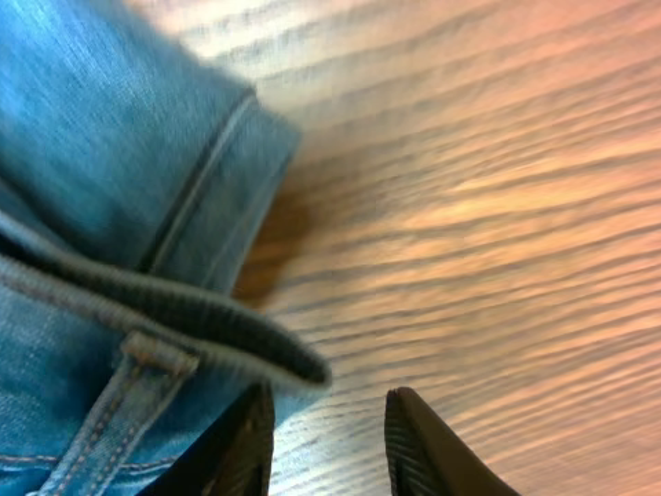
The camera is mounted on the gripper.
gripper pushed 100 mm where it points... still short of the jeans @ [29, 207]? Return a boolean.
false
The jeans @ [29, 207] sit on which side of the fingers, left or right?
left
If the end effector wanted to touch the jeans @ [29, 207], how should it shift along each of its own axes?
87 mm left / 28 mm up / 50 mm forward
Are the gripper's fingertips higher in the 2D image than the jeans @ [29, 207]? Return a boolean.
false
